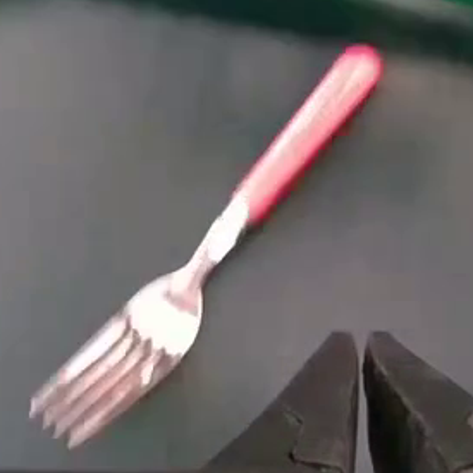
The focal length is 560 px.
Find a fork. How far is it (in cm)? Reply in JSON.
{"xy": [205, 264], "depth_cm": 21.5}
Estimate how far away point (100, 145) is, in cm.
23.0
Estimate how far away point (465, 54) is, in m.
0.252
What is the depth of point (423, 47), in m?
0.253
